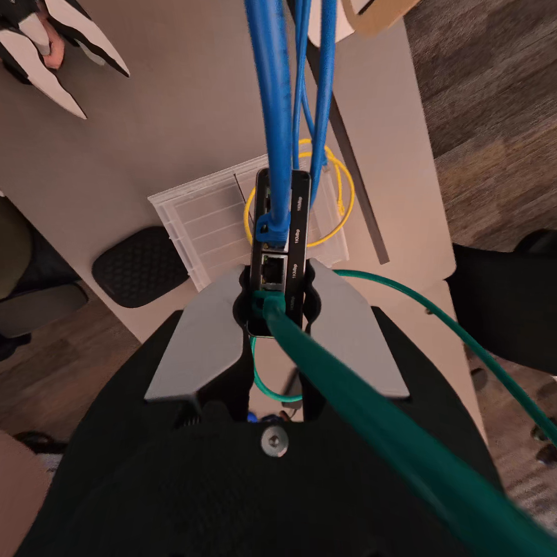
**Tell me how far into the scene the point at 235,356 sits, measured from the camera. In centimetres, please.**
Roughly 7.3 centimetres

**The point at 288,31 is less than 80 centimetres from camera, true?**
Yes

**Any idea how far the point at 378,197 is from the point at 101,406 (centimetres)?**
Roughly 55.9 centimetres

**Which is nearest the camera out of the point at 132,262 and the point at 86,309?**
The point at 132,262

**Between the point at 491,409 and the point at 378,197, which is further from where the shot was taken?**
The point at 491,409

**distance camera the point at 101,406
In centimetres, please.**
Roughly 6.1 centimetres

